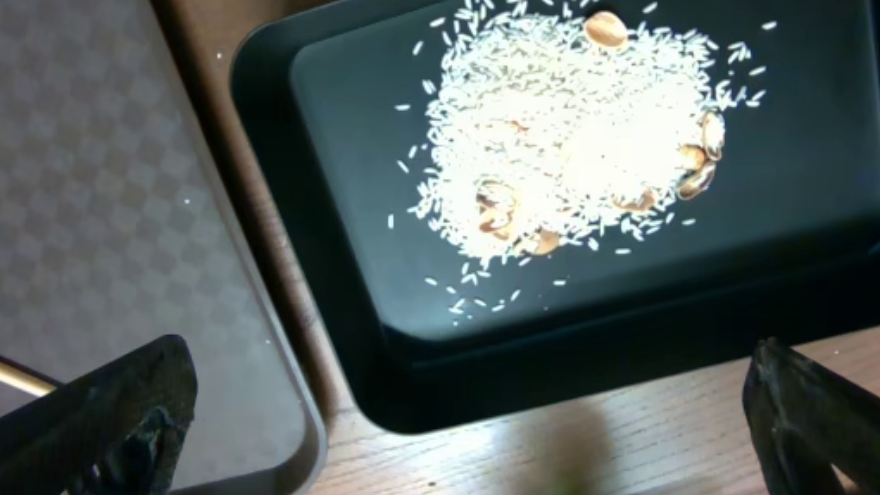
> Along the gripper's forward direction, how far do the fingertips have left to the black tray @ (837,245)? Give it in cm. Leave out the unit.
15.5
> Can you see if the black tray is left of the fingertips?
no
